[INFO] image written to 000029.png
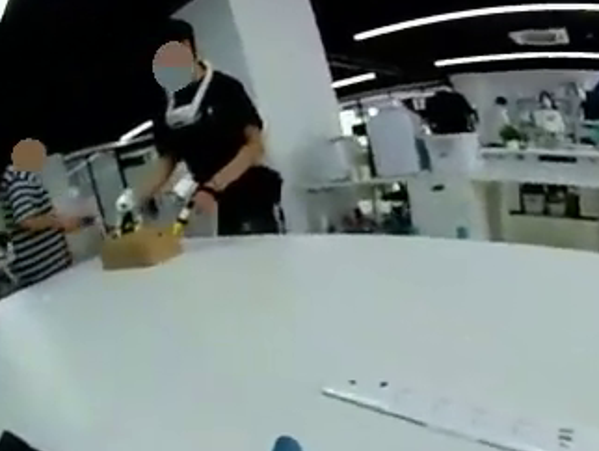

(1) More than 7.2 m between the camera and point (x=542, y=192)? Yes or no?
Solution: No.
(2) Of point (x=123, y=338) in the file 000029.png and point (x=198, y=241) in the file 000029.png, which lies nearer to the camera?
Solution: point (x=123, y=338) in the file 000029.png
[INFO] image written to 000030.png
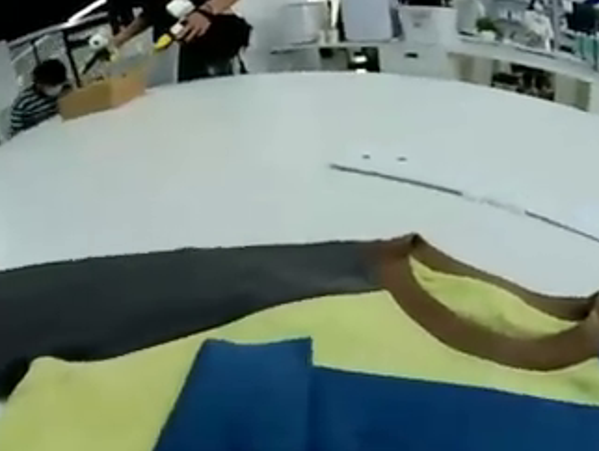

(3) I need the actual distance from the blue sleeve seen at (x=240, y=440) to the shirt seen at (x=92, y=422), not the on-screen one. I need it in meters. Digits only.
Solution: 0.07
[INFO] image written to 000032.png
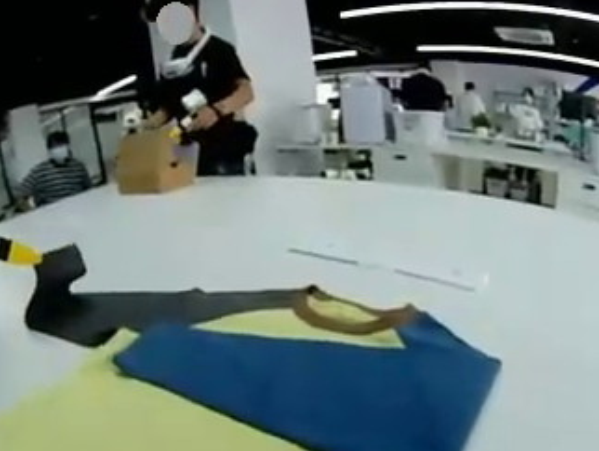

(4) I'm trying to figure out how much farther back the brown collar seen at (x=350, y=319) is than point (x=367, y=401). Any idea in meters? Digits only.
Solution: 0.12
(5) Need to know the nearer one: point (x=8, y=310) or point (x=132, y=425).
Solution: point (x=132, y=425)
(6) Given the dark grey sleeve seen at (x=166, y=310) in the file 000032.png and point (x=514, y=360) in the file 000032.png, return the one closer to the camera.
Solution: point (x=514, y=360) in the file 000032.png
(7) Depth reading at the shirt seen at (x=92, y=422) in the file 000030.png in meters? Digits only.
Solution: 0.13
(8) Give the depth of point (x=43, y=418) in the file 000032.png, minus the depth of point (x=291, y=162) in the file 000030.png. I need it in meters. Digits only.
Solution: -0.14
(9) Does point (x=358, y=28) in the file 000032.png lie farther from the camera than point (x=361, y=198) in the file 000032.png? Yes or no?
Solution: Yes.
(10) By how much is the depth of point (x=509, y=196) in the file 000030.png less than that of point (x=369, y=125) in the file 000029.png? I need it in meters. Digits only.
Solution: 2.05
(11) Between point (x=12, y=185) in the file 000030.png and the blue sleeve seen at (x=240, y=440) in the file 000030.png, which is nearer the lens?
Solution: blue sleeve seen at (x=240, y=440) in the file 000030.png
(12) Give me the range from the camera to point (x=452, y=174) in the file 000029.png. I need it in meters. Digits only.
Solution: 2.10
